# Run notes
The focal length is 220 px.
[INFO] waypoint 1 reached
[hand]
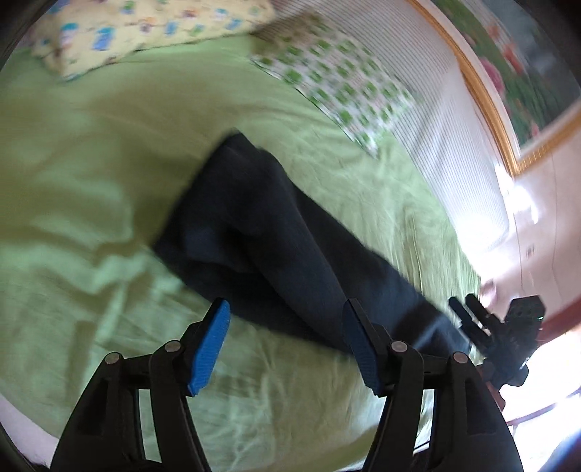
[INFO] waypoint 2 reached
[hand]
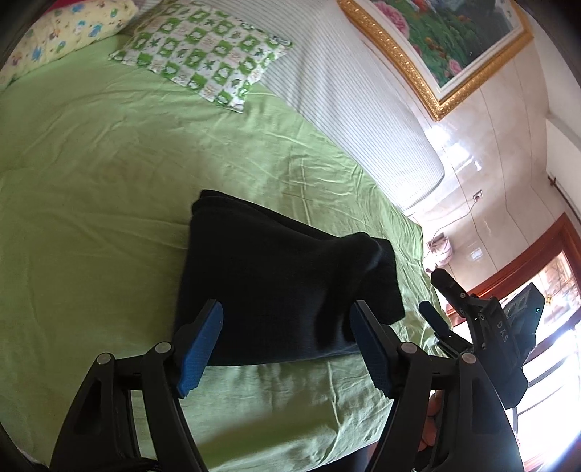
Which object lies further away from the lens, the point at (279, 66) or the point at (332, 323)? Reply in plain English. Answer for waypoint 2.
I think the point at (279, 66).
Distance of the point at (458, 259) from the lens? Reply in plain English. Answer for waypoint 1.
That's 63.6cm.
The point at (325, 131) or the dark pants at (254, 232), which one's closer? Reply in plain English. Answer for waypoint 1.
The dark pants at (254, 232) is closest.
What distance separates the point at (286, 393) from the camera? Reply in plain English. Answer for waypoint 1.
Somewhere near 16.0cm.
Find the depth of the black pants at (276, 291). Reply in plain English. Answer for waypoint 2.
17.8cm from the camera.
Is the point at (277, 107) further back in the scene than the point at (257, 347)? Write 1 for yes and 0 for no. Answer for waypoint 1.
1
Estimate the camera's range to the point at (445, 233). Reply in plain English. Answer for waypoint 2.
Approximately 141.8cm.
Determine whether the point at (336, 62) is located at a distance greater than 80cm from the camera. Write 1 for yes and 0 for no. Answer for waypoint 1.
0
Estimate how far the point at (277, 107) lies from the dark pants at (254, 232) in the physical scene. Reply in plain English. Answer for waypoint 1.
Somewhere around 29.5cm.
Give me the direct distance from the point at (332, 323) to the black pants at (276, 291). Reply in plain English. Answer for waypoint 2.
6.1cm
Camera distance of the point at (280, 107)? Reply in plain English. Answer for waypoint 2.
Estimated at 49.6cm.
